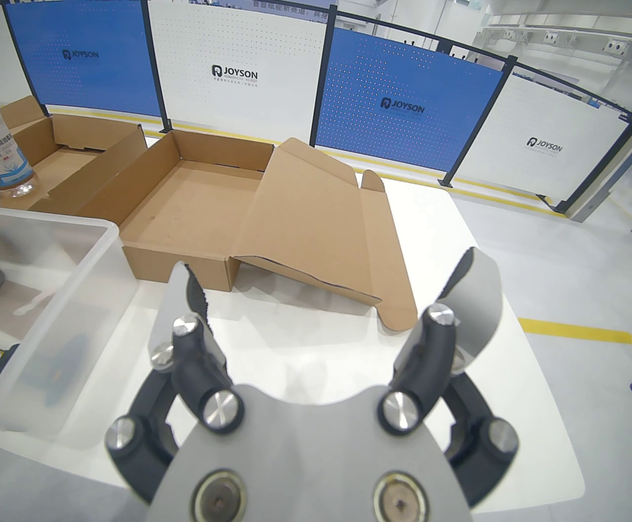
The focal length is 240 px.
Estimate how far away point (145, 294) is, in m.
0.29
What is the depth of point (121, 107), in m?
2.26
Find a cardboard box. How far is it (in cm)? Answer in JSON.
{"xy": [198, 200], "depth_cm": 42.8}
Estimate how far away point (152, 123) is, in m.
2.37
